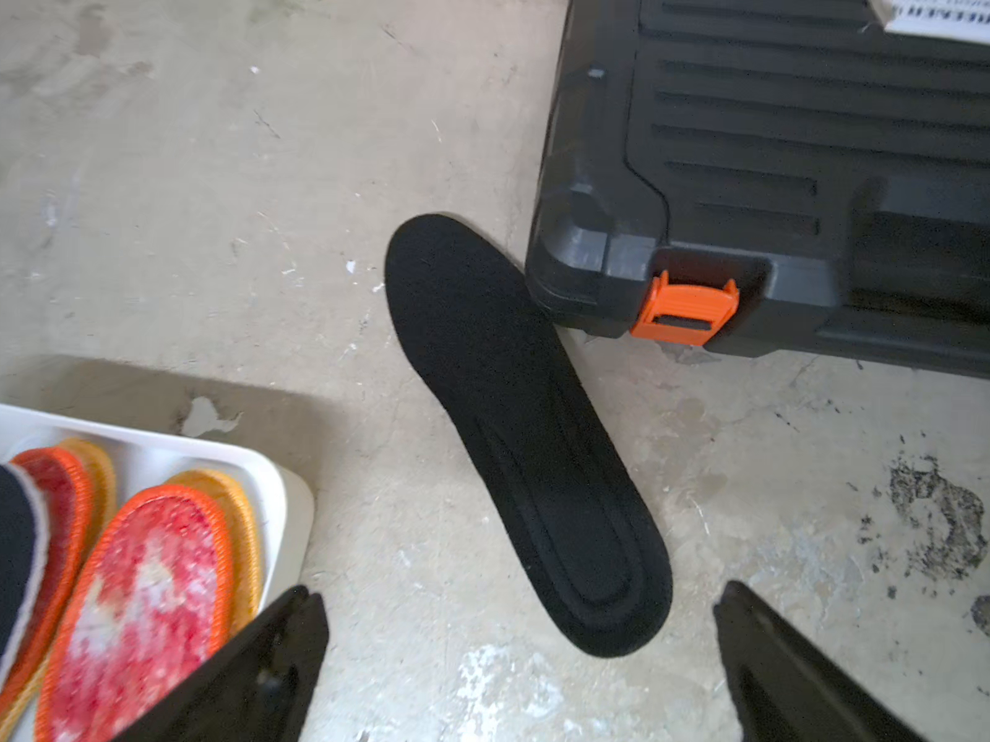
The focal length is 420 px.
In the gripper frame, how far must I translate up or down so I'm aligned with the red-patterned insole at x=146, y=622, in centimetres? Offset is 8 centimetres down.
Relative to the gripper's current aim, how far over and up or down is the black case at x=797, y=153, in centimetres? Roughly 12 centimetres to the right and 9 centimetres up.
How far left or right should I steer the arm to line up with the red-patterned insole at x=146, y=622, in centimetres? My estimate is 16 centimetres to the left.
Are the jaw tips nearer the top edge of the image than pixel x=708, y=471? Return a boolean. False.
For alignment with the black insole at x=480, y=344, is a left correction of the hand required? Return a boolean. True
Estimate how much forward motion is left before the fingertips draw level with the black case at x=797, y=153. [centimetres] Around 13 centimetres to go.
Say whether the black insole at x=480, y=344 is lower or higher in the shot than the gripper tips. In the shot, the black insole at x=480, y=344 appears higher than the gripper tips.
